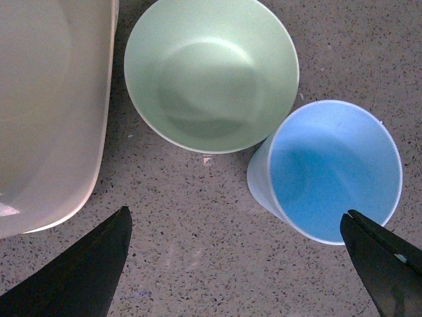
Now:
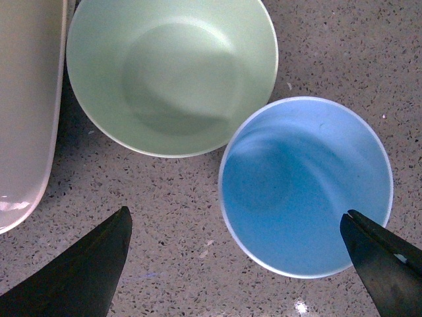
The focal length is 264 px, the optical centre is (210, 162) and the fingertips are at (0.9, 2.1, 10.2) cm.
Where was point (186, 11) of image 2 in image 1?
[215, 32]
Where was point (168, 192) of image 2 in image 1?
[200, 189]
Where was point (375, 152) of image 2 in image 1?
[386, 146]
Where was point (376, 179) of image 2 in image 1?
[387, 170]
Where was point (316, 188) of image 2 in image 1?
[331, 181]
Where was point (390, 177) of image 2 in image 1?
[400, 169]
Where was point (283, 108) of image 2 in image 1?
[308, 111]
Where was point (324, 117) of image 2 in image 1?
[342, 117]
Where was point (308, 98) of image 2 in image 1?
[330, 101]
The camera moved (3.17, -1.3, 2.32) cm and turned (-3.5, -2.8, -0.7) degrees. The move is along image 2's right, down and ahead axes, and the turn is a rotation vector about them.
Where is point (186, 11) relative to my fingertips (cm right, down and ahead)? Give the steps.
Match in image 1: (215, 32)
Lens distortion: small
Corrected for the turn = (215, 32) rotated by (3.5, 2.8, 0.7) degrees = (230, 11)
Shift in x = 230 − 186 = 44 px
Pixels from centre = 230 − 210 = 20 px
Depth = (focal length × move right − pixels from centre × move ahead) ÷ shift = (264 × 3.17 − 20 × 2.32) ÷ 44 = (836.88 − 46.4) ÷ 44 = 790.48 ÷ 44 = 18.0 cm
Right of the camera = (x − centre x) × depth ÷ focal length = (186 − 210) × 18.0 ÷ 264 = -1.6 cm
Down from the camera = (y − centre y) × depth ÷ focal length = (11 − 162) × 18.0 ÷ 264 = -10.3 cm
From the fingertips = (right, down, depth) − fingertips = (-1.6, -10.3, 18.0) − (0.9, 2.1, 10.2) = (-2.5, -12.4, 7.8) cm
Between the fingers? no
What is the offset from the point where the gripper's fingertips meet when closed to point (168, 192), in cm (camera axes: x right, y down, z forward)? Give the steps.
Match in image 1: (200, 189)
Lens distortion: small
Corrected for the turn = (200, 189) rotated by (3.5, 2.8, 0.7) degrees = (213, 173)
Shift in x = 213 − 168 = 45 px
Pixels from centre = 213 − 210 = 3 px
Depth = (focal length × move right − pixels from centre × move ahead) ÷ shift = (264 × 3.17 − 3 × 2.32) ÷ 45 = (836.88 − 6.96) ÷ 45 = 829.92 ÷ 45 = 18.4 cm
Right of the camera = (x − centre x) × depth ÷ focal length = (168 − 210) × 18.4 ÷ 264 = -2.9 cm
Down from the camera = (y − centre y) × depth ÷ focal length = (192 − 162) × 18.4 ÷ 264 = 2.1 cm
From the fingertips = (right, down, depth) − fingertips = (-2.9, 2.1, 18.4) − (0.9, 2.1, 10.2) = (-3.8, 0.0, 8.2) cm
Between the fingers? no
